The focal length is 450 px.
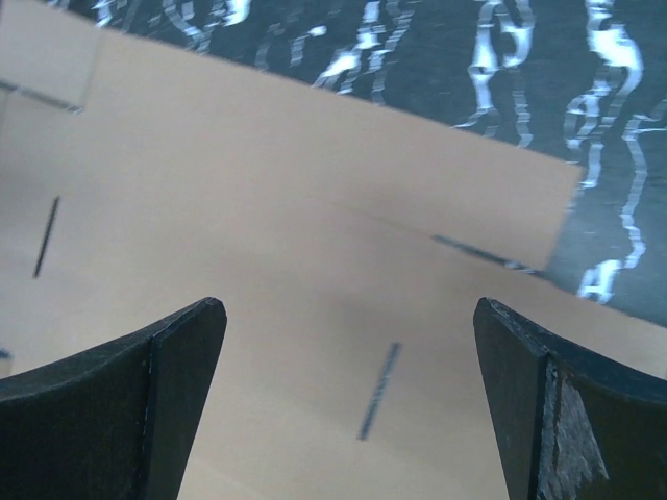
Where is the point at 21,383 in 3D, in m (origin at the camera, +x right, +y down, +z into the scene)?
(-0.053, 0.023, 0.081)

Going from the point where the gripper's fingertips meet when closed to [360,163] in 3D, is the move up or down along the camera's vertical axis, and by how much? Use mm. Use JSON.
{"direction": "up", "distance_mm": 68}

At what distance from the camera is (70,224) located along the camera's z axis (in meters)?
0.324

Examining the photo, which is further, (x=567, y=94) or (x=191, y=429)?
(x=567, y=94)

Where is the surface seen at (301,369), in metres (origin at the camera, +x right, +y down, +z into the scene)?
(-0.018, 0.070, 0.266)

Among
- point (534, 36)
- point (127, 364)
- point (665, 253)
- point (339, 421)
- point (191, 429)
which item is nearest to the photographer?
point (127, 364)

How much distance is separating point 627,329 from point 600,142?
0.093 m

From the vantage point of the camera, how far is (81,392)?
0.079 m

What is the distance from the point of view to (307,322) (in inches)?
10.40

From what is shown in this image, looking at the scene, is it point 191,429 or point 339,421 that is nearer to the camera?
point 191,429

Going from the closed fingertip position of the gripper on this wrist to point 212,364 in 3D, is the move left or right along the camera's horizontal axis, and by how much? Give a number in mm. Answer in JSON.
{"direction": "left", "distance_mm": 42}

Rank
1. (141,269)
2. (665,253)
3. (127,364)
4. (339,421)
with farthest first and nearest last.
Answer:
(141,269), (339,421), (665,253), (127,364)

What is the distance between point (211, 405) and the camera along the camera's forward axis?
0.286 m

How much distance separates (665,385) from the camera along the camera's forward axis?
7.1 centimetres

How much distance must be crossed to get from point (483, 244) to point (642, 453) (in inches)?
7.10

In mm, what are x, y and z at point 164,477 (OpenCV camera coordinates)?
(-40, 54, 109)

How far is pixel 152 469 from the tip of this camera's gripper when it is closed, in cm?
7.1

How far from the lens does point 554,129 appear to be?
219 mm

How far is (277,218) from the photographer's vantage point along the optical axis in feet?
0.888

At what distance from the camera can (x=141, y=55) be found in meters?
0.304

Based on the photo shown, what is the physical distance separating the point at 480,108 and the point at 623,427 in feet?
0.658

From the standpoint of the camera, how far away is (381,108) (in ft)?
0.819

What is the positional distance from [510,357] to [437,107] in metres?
0.166

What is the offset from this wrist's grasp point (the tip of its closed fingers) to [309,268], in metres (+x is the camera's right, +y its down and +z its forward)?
(-0.018, -0.009, 0.115)

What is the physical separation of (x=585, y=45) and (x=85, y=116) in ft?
1.019

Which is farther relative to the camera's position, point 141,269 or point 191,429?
point 141,269

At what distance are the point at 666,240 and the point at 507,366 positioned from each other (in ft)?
0.489
